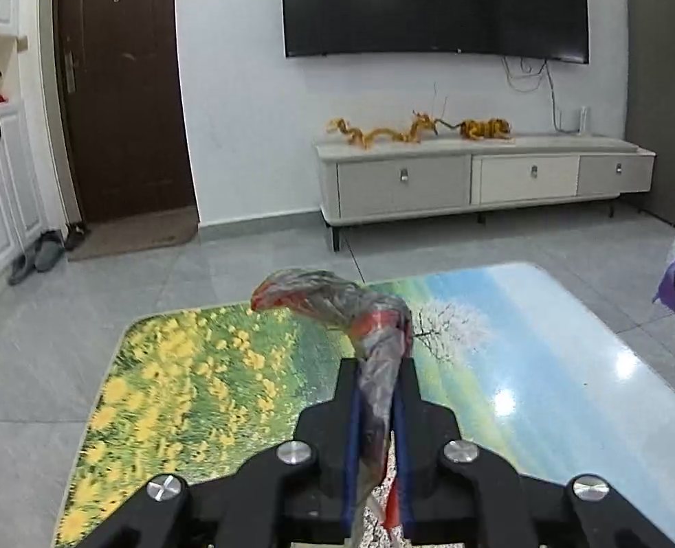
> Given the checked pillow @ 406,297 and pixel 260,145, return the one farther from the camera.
I can't spot any checked pillow.
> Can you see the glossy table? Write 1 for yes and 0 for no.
1
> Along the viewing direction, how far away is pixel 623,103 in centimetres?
Pixel 623,103 sits about 192.6cm away.
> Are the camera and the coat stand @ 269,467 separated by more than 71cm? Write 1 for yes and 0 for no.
This photo doesn't show any coat stand.
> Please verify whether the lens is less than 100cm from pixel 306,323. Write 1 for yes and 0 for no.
1
